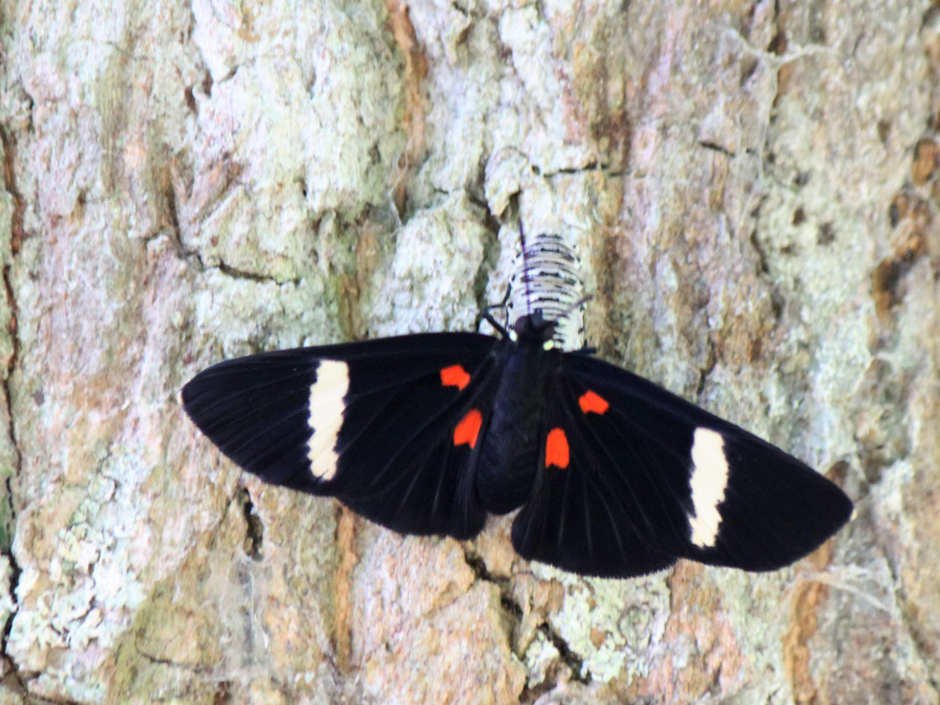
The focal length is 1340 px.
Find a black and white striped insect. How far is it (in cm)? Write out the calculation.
Pixel: (519, 441)
Edge pixels: (188, 384), (849, 509)
Span in the image = √((849 - 188)² + (509 - 384)²) = 673 px
True span ≈ 4.5 cm
Distance from the camera = focal length × true span / span in the image = 1340 × 4.5 / 673 = 9.0 cm
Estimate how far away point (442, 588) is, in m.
0.089
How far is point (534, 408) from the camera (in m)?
0.093
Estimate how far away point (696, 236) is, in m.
0.092
